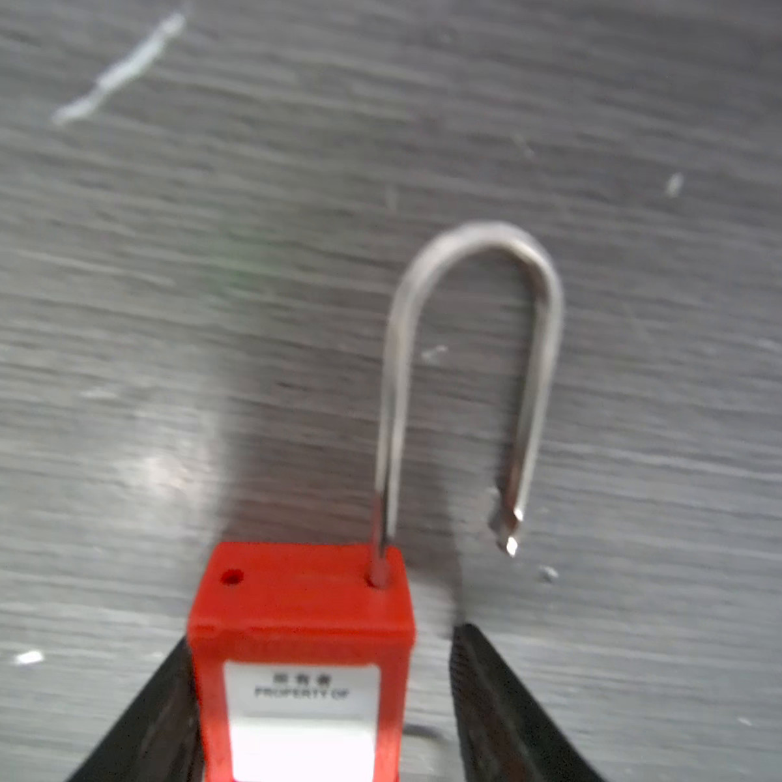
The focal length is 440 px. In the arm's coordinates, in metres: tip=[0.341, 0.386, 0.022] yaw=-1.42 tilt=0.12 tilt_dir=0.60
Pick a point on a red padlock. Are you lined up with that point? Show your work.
Red padlock: pixel (301, 633)
Where the gripper would land: (331, 645)
Offset right in the picture ≈ -0.004 m
Offset up in the picture ≈ 0.021 m
Picture right, in the arm's axes = (cos(yaw), sin(yaw)) = (cos(-1.42), sin(-1.42)) = (0.150, -0.989)
Picture up, in the arm's axes = (-sin(yaw), cos(yaw)) = (0.989, 0.150)
Move = offset right × picture right + offset up × picture up = -0.004 × (0.150, -0.989) + 0.021 × (0.989, 0.150) = (0.020, 0.007) m
Goal = tip + move = (0.341, 0.386) + (0.020, 0.007) = (0.361, 0.393) m
Length of the move = √(0.020² + 0.007²) = 0.021 m
Lined up (within 0.02 m)? 0.021 ≥ 0.02, so no
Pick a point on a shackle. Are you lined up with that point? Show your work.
Shackle: pixel (475, 237)
Where the gripper would land: (331, 645)
Offset right in the picture ≈ 0.023 m
Offset up in the picture ≈ 0.078 m
Picture right, in the arm's axes = (cos(yaw), sin(yaw)) = (cos(-1.42), sin(-1.42)) = (0.150, -0.989)
Picture up, in the arm's axes = (-sin(yaw), cos(yaw)) = (0.989, 0.150)
Move = offset right × picture right + offset up × picture up = 0.023 × (0.150, -0.989) + 0.078 × (0.989, 0.150) = (0.081, -0.011) m
Goal = tip + move = (0.341, 0.386) + (0.081, -0.011) = (0.422, 0.375) m
Length of the move = √(0.081² + (-0.011)²) = 0.082 m
Lined up (within 0.02 m)? 0.082 ≥ 0.02, so no
